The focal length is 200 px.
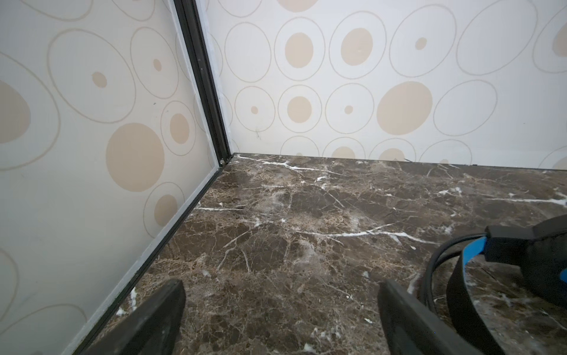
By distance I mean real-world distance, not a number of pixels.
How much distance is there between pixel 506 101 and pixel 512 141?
0.09m

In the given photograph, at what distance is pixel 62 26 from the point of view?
226 millimetres

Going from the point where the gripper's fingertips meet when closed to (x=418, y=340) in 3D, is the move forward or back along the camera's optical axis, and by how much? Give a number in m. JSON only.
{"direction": "back", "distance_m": 0.026}

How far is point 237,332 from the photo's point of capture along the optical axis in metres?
0.21

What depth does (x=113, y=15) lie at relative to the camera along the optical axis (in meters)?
0.28

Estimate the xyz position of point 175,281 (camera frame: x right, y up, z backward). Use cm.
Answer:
(-4.8, -4.4, -9.0)

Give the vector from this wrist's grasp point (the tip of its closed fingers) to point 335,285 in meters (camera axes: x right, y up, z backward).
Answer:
(0.067, -0.072, -0.148)

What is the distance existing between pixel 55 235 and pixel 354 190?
0.43m

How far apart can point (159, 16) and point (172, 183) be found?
0.28m

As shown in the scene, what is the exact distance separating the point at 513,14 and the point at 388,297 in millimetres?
494

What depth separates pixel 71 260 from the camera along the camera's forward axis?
0.800 ft

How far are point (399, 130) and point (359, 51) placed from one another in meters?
0.18

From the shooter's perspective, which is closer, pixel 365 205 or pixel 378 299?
pixel 378 299

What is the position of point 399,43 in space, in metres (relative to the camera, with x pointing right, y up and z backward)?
(0.219, 0.231, -0.367)

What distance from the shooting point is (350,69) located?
1.329 ft

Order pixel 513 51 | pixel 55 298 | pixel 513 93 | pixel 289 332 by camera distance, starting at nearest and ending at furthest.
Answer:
1. pixel 289 332
2. pixel 55 298
3. pixel 513 51
4. pixel 513 93

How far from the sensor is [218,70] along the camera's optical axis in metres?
0.46

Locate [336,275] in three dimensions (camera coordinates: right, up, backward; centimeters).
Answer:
(7.1, -11.6, -25.1)

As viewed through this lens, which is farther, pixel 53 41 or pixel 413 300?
pixel 53 41

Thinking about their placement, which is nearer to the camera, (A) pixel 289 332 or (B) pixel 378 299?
(B) pixel 378 299

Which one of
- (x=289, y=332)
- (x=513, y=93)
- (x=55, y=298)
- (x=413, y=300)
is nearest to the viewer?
(x=413, y=300)

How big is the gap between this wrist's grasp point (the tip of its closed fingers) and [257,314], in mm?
161

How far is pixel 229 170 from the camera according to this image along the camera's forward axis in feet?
1.50

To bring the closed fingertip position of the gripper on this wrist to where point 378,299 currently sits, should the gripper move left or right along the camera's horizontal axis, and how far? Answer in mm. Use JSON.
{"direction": "right", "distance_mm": 48}

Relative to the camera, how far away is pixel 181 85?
41.5 centimetres

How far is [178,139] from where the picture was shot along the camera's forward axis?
0.41 meters

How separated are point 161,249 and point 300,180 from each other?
26.7 cm
